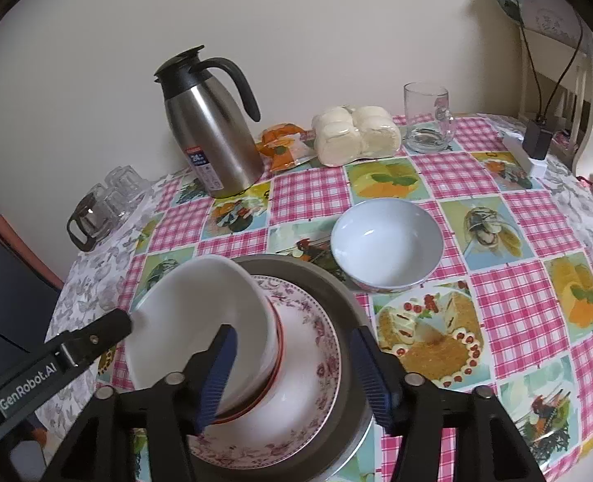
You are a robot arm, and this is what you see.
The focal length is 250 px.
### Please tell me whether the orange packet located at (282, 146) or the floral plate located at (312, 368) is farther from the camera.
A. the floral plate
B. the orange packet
B

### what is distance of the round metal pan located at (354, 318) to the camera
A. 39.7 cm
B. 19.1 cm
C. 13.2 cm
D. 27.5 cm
B

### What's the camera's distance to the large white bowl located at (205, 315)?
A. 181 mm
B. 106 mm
A

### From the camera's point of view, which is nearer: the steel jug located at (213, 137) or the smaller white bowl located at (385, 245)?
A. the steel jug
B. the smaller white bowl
B

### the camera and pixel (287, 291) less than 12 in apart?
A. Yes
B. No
A

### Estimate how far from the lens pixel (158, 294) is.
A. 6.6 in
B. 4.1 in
A

